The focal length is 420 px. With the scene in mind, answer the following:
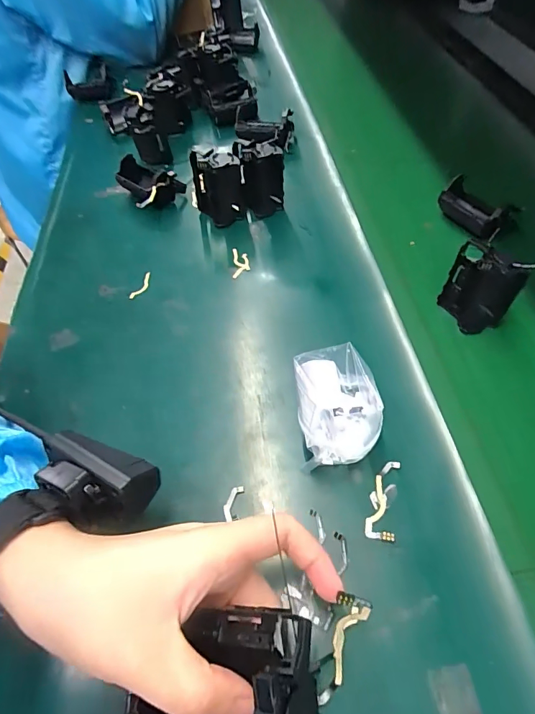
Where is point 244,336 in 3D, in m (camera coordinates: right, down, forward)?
(-0.021, -0.018, 0.375)

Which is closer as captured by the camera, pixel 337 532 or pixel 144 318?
pixel 337 532

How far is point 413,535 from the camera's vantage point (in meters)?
0.263

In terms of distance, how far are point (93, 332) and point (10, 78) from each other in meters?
0.711

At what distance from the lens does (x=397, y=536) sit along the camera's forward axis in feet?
0.865

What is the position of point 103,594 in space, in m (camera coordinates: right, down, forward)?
(-0.071, 0.102, 0.178)

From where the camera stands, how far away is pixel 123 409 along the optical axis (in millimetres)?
337

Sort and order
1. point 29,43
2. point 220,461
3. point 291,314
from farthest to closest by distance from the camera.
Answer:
point 29,43, point 291,314, point 220,461

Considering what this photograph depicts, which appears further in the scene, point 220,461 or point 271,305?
point 271,305

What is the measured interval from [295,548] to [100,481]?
0.360ft

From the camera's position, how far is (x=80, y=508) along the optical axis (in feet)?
0.732

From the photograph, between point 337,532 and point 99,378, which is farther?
point 99,378

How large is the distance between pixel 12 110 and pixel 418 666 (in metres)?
1.039

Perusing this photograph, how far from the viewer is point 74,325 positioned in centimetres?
39.3

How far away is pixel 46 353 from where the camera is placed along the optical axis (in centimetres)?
37.6

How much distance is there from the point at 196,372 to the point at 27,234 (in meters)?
0.873

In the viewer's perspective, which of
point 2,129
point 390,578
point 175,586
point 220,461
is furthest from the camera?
point 2,129

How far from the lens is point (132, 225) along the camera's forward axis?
49.3 cm

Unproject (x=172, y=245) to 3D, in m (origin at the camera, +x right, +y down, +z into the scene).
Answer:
(-0.105, -0.123, 0.458)

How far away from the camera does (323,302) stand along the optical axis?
0.389 meters

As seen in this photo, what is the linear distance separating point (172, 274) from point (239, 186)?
0.455ft

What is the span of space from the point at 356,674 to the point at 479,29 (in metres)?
1.216

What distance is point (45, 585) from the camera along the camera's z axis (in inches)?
7.16
